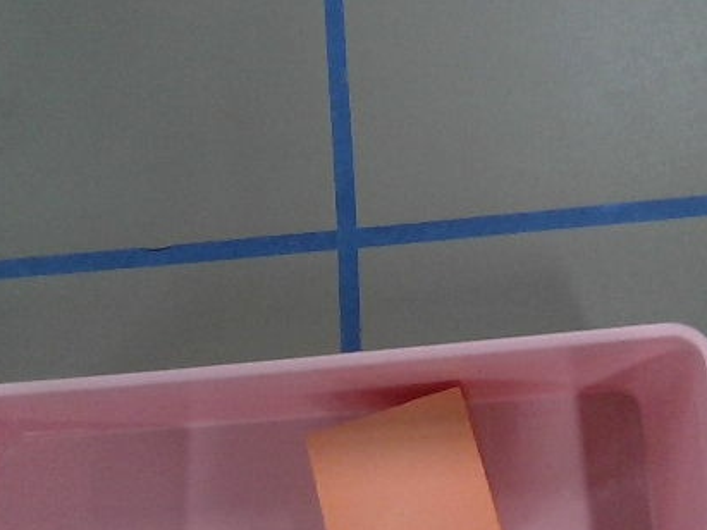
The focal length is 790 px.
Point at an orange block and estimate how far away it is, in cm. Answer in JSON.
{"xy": [403, 489], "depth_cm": 29.7}
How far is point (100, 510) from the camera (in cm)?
36.6
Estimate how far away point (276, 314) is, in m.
0.38
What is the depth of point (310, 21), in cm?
41.1
